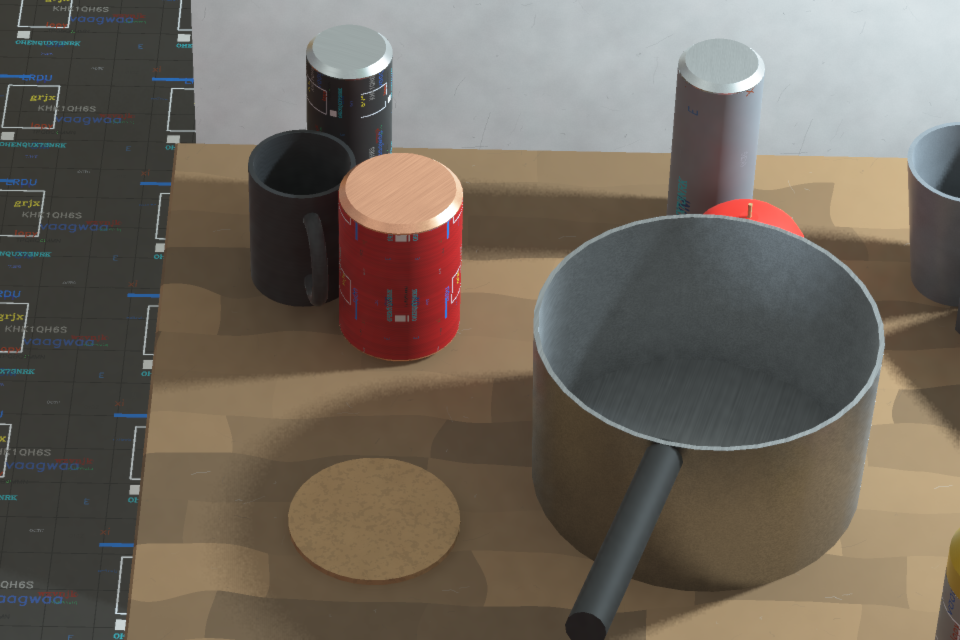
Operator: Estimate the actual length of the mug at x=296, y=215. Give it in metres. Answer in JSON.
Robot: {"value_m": 0.1}
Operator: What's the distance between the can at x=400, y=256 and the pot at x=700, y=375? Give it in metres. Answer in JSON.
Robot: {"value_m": 0.2}
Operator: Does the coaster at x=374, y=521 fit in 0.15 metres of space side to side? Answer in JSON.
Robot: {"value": true}
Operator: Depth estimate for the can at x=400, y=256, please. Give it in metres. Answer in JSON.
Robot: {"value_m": 2.1}
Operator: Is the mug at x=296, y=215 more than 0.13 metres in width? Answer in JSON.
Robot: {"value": false}
